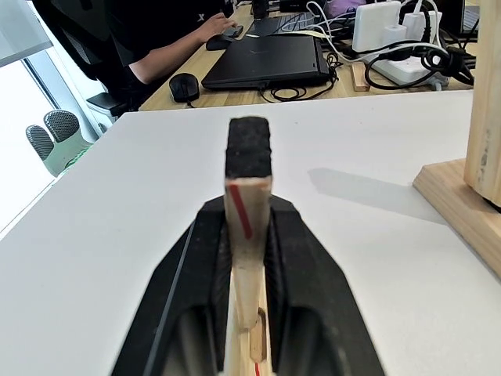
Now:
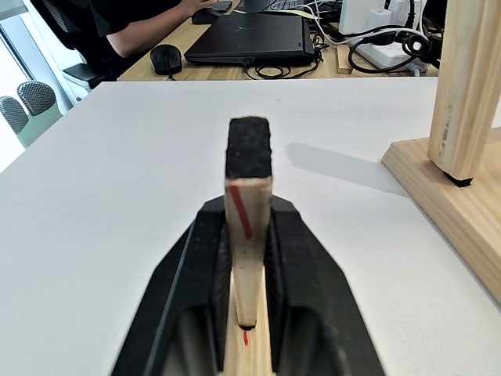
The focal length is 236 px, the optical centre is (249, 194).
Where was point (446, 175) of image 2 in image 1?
[487, 201]
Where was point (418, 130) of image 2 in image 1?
[449, 150]
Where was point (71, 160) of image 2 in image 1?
[97, 192]
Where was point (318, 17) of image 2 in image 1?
[330, 36]
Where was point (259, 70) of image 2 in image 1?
[275, 93]
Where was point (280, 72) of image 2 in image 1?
[296, 93]
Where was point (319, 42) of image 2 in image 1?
[333, 61]
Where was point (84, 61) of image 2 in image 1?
[105, 90]
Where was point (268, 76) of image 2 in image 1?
[284, 98]
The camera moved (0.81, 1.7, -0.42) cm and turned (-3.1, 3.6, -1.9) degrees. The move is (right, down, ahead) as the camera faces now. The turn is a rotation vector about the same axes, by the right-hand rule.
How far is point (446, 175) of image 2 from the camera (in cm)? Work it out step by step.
Match in image 1: (487, 201)
Lens distortion: small
With the camera's turn undone = (487, 201) rotated by (3.1, -3.6, 1.9) degrees = (459, 195)
Parallax in y = 195 - 175 = 20 px
Pixels from centre = 195 - 194 = 1 px
Depth = (focal length * move down - pixels from centre * move ahead) / parallax = (236 * 1.7 - 1 * (-0.42)) / 20 = (401.2 - (-0.42)) / 20 = 401.62 / 20 = 20.1 cm
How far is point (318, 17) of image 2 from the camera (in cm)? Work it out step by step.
Match in image 1: (330, 36)
Lens distortion: small
With the camera's turn undone = (330, 36) rotated by (3.1, -3.6, 1.9) degrees = (322, 23)
Parallax in y = 23 - 17 = 6 px, too small to triangulate
Depth by eye ~ 61.8 cm
